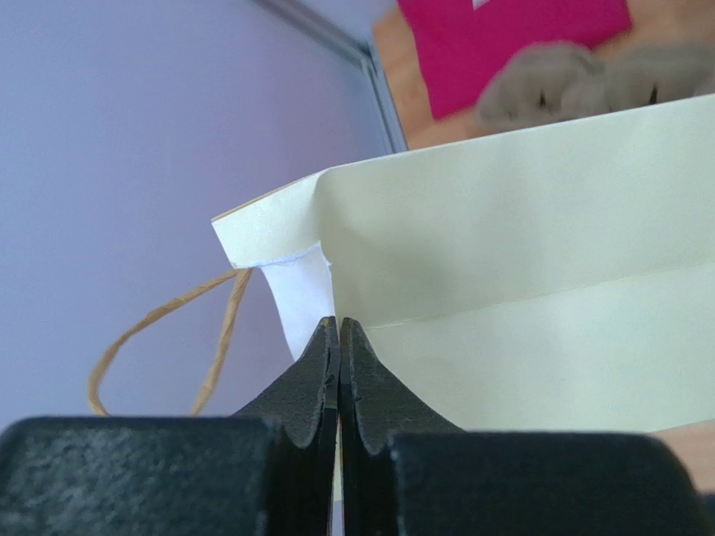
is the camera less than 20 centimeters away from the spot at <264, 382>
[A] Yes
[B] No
[B] No
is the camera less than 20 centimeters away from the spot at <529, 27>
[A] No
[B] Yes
[A] No
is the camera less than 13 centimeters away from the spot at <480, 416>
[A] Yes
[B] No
[B] No
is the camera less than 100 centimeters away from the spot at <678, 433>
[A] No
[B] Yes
[B] Yes
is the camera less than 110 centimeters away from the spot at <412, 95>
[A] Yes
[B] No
[A] Yes
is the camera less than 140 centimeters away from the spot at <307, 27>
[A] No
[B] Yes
[B] Yes
